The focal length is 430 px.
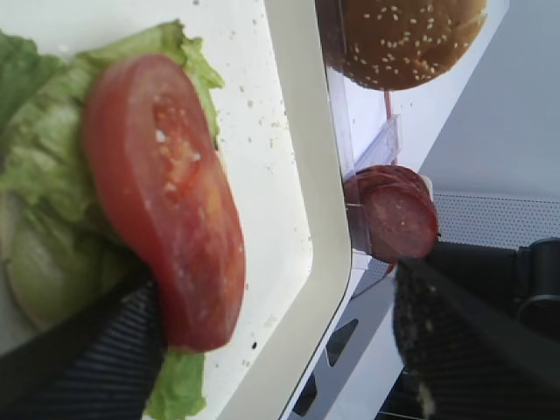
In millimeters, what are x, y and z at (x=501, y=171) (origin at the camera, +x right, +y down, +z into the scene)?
(847, -68, 1658)

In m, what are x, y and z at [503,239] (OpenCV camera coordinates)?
(0.845, 0.189, 1.642)

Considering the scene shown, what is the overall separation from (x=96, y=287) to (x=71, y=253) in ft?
0.038

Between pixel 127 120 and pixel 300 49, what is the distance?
0.142 metres

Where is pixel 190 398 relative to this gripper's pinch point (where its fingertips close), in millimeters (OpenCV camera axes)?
(-29, 36, 10)

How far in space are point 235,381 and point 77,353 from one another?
160 mm

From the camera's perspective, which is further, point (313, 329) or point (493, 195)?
point (493, 195)

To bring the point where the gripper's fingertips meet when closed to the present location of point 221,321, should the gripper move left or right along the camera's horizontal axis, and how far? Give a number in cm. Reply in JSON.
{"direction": "left", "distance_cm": 1.8}

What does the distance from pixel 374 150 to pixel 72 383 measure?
330 millimetres

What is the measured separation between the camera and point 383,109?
15.78 inches

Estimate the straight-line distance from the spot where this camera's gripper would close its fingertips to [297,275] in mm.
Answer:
148

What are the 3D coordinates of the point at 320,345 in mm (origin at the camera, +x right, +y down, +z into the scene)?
(23, 89, 247)

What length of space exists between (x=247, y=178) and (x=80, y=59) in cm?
11.2

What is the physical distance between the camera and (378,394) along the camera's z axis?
19.15 inches

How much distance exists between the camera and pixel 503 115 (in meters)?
1.560

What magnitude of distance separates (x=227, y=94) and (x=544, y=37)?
5.021 feet

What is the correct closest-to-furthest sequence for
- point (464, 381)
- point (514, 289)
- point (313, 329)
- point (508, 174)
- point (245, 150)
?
point (464, 381) → point (245, 150) → point (313, 329) → point (514, 289) → point (508, 174)

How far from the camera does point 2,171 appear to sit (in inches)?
4.04

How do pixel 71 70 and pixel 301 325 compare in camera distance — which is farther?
pixel 301 325

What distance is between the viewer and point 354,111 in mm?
339

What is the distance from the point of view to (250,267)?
0.221 m

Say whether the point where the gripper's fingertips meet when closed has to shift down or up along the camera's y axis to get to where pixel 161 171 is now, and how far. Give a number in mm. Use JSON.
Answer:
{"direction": "up", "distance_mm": 32}

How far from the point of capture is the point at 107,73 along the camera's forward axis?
107mm

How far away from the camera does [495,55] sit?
1483 mm

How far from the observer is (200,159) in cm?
12.3

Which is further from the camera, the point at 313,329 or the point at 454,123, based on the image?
the point at 454,123

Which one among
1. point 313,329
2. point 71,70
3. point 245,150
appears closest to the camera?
point 71,70
